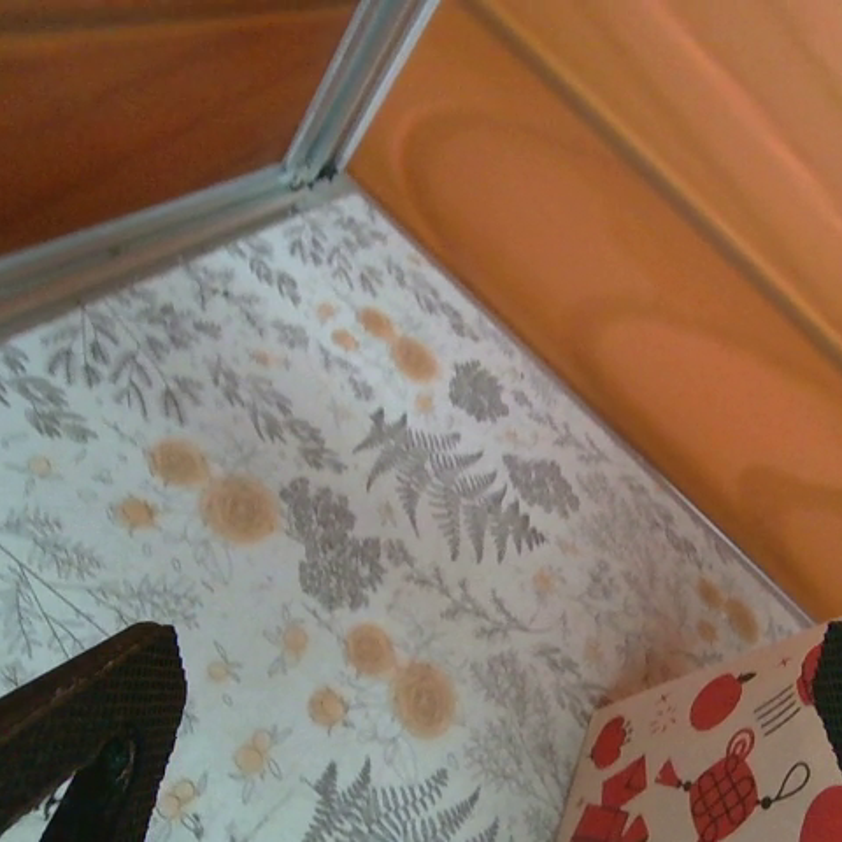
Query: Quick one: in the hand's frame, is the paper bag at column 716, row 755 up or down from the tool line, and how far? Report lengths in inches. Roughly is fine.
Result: It's 8in down in the gripper's frame.
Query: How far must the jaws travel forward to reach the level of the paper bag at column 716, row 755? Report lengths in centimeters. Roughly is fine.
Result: 15cm.
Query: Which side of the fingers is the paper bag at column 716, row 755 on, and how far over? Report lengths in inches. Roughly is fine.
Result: Just about 4in right.
